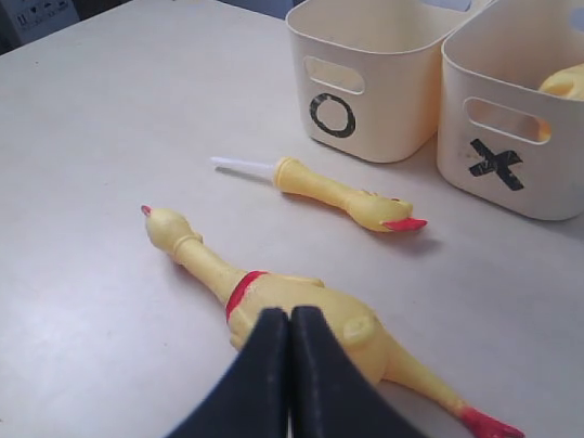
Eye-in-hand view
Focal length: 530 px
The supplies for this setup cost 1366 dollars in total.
[request] For this image, is the camera closer to the spot at <399, 184> or not, when compared with the spot at <177, 232>? (Y/N)
[reply] N
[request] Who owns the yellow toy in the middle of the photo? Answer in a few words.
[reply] Can't tell from the photo.
[request] how much deeper in the frame is the large chicken at pixel <194, 253> than the spot at <380, 413>
[reply] 40.7 cm, approximately.
[request] Please compute the straight-line distance between the spot at <399, 184> and the spot at <455, 93>.
[reply] Looks like 12.4 cm.
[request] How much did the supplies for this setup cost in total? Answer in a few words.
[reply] 1366 dollars
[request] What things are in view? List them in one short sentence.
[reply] There is a large yellow rubber chicken, a smaller yellow chicken piece with a white stick, two cream bins, a yellow item in the right bin and dark gripper fingers on a pale surface.
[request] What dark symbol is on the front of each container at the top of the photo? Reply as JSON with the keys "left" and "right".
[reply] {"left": "O", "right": "X"}
